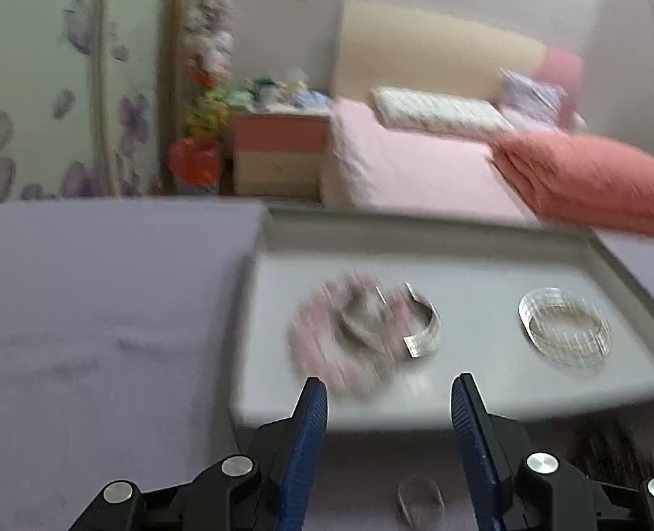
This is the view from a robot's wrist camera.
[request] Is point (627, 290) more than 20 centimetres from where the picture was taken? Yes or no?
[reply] Yes
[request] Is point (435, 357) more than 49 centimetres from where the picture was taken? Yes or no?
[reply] No
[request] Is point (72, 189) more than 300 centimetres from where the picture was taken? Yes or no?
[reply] No
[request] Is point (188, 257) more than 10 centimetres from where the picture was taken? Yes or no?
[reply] Yes
